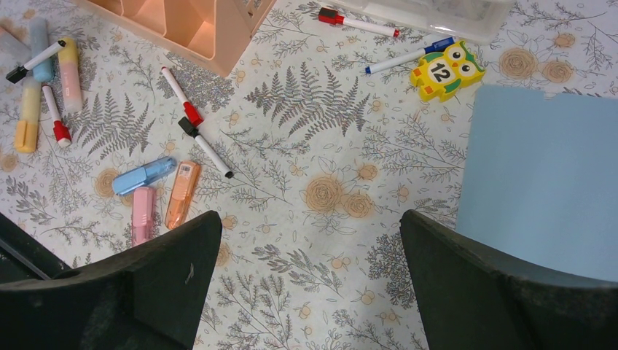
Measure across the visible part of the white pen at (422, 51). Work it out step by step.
Real size ≈ 10.5 cm
Endpoints: (365, 71), (453, 41)
Size in the image = √((453 − 365)² + (71 − 41)²) = 93 px
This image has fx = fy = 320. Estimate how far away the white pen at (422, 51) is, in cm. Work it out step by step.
Distance = focal length × real size / size in the image = 320 × 10.5 / 93 = 36.1 cm
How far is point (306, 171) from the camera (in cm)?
37.1
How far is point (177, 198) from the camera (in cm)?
37.9
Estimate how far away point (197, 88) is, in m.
0.424
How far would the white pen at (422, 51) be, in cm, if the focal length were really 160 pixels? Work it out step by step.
Distance = focal length × real size / size in the image = 160 × 10.5 / 93 = 18.1 cm
